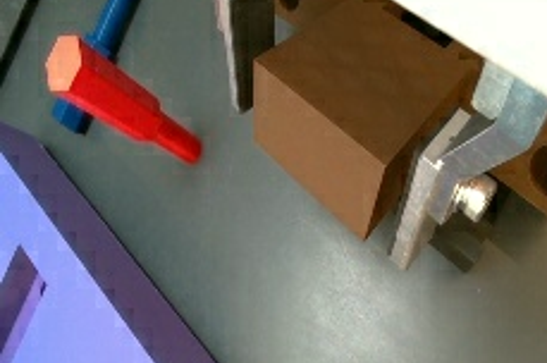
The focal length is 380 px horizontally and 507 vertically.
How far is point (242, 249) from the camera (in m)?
0.24
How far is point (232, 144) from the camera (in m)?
0.25
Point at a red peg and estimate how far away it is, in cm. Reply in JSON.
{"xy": [77, 72], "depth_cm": 16.6}
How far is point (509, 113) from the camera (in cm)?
9.4
